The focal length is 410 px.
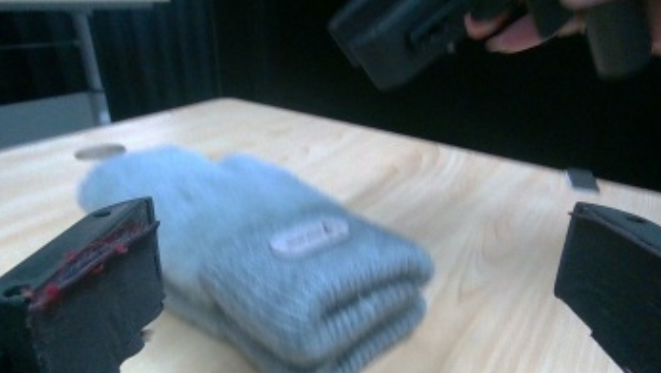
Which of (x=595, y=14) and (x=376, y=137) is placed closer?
(x=595, y=14)

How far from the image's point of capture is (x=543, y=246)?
287mm

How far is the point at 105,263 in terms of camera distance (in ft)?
0.225

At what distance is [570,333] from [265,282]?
0.164 m

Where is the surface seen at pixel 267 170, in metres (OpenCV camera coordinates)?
(-0.037, -0.009, 0.245)

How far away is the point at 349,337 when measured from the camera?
16.3cm

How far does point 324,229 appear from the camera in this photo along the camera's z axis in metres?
0.180

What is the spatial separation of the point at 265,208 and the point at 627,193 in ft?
1.117

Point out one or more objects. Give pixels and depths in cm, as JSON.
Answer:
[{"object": "small pale label", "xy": [309, 236], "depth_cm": 17.4}]

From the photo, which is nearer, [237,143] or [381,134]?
[237,143]

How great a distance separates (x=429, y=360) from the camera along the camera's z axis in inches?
7.60

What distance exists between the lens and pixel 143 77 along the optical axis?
1.710 m

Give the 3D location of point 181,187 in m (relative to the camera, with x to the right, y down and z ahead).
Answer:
(-0.077, 0.001, 0.213)

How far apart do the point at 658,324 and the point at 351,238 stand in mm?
117

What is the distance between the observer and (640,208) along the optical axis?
0.343 meters

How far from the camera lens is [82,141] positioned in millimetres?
462

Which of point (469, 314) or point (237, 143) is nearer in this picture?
point (469, 314)

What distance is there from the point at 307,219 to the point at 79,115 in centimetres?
169.5
